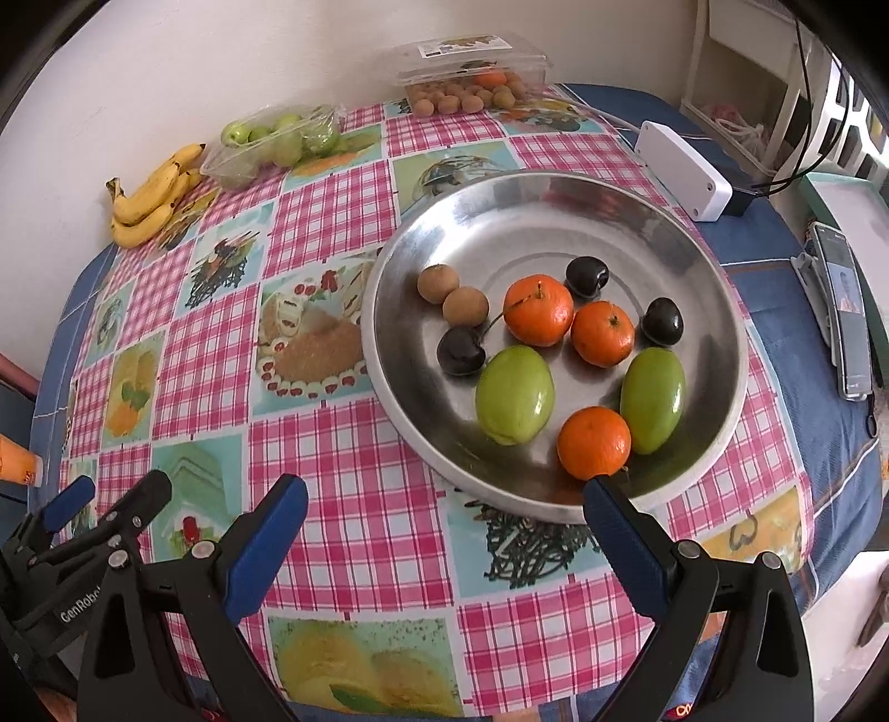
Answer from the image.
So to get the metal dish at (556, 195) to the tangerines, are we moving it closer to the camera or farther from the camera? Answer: closer
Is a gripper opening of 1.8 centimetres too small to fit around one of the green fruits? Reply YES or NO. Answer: YES
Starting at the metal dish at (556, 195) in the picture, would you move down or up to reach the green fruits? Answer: down
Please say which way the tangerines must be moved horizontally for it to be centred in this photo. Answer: left
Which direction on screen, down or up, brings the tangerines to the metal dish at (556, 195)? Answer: up
